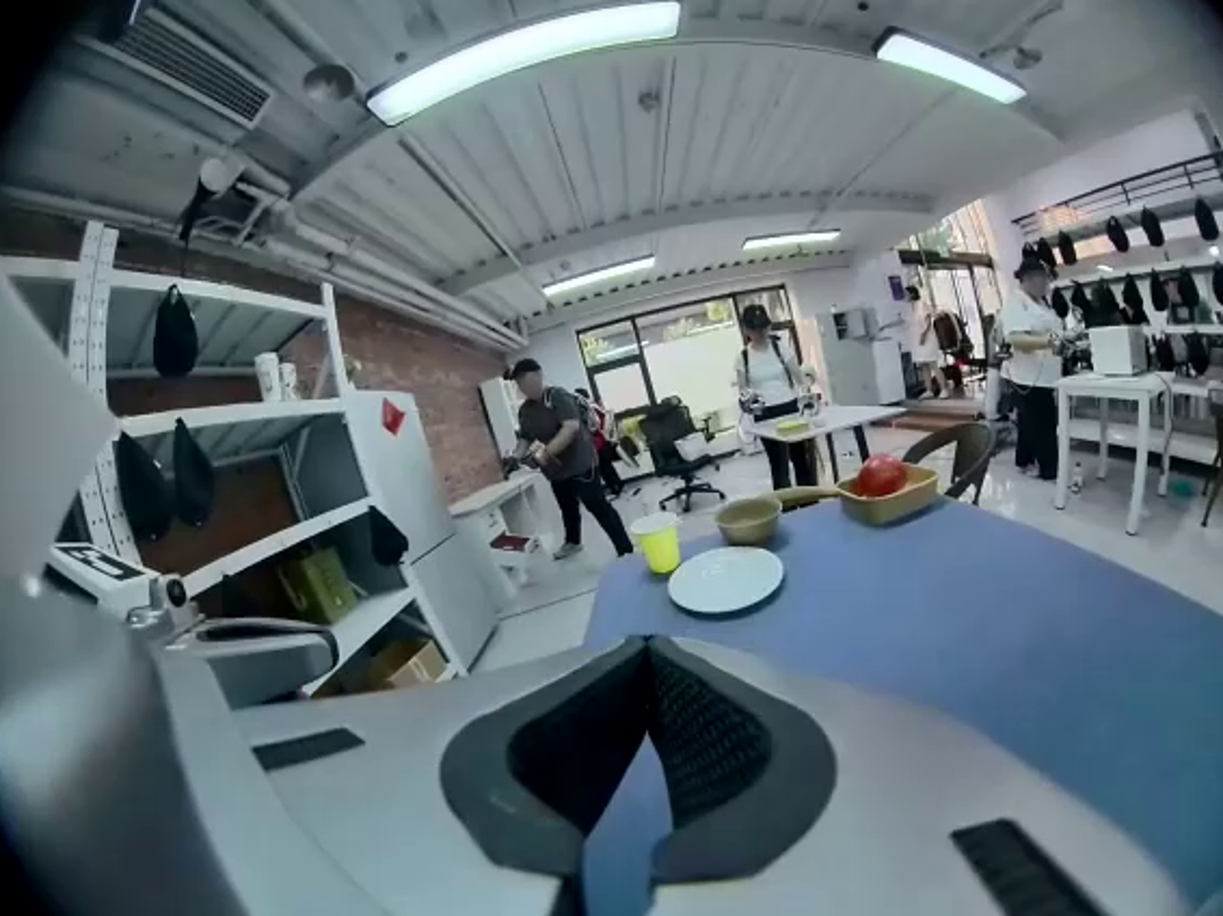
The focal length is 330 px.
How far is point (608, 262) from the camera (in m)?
3.44
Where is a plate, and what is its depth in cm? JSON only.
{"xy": [724, 580], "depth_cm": 42.9}
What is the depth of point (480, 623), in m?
1.72
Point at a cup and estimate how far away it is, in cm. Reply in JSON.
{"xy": [657, 530], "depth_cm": 47.8}
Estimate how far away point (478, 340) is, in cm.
362.9
